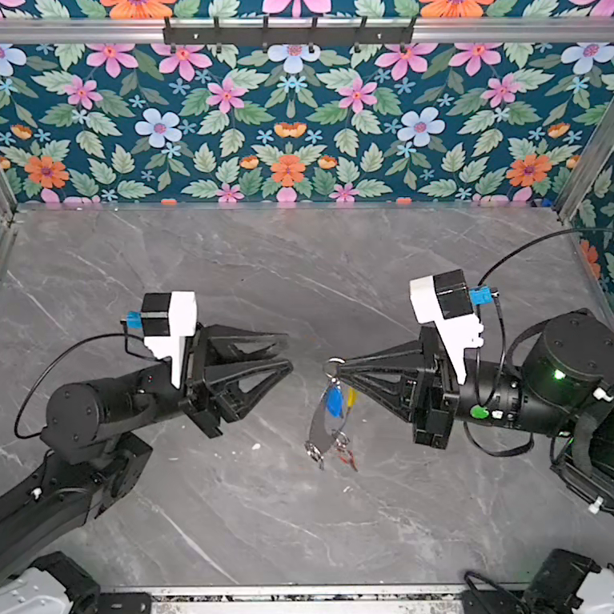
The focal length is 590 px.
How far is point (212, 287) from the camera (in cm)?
110.4
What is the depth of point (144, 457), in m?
0.605
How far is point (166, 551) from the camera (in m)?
0.820
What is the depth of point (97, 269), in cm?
113.1
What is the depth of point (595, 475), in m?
0.466
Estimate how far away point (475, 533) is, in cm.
83.2
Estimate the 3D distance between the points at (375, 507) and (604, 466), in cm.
44.5
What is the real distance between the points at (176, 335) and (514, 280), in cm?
81.6
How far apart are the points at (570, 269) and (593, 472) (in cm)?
76.6
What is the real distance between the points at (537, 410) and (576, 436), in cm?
3.5
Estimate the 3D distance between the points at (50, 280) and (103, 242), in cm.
12.9
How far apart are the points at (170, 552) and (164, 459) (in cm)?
13.1
